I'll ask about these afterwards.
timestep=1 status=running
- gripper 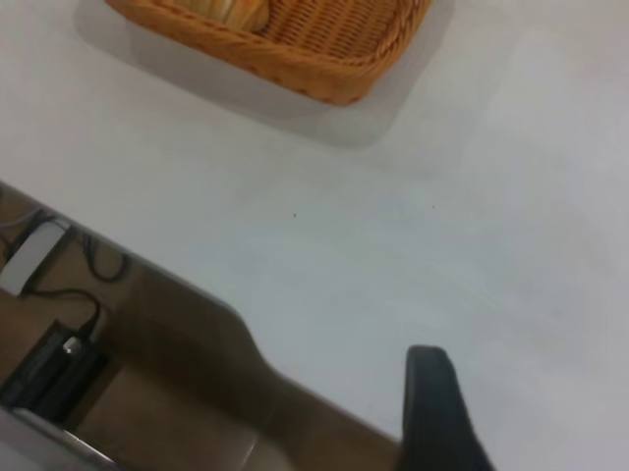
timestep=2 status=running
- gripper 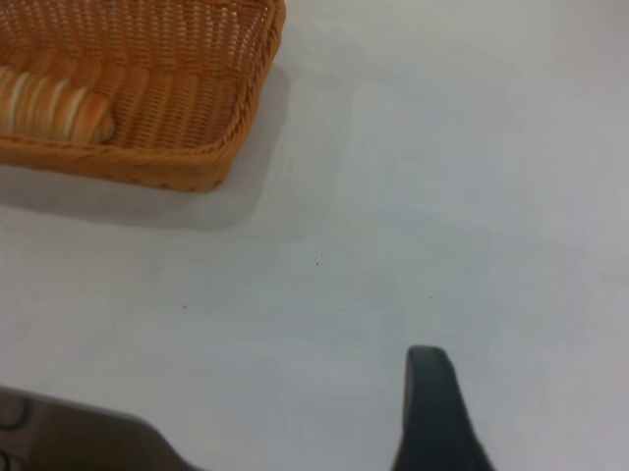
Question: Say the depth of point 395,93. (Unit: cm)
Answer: The camera is 58 cm from point 395,93.

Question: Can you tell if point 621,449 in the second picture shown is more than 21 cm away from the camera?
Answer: yes

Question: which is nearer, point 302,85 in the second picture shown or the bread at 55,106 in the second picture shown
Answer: Going with the bread at 55,106 in the second picture shown.

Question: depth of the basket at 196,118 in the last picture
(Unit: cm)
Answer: It's 53 cm away.

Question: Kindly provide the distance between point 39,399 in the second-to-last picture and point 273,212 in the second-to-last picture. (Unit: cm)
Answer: About 93 cm apart.

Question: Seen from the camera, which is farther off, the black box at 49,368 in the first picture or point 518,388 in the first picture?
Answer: Farther: the black box at 49,368 in the first picture

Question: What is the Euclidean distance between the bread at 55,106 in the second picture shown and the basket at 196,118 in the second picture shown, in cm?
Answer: Looks like 12 cm.

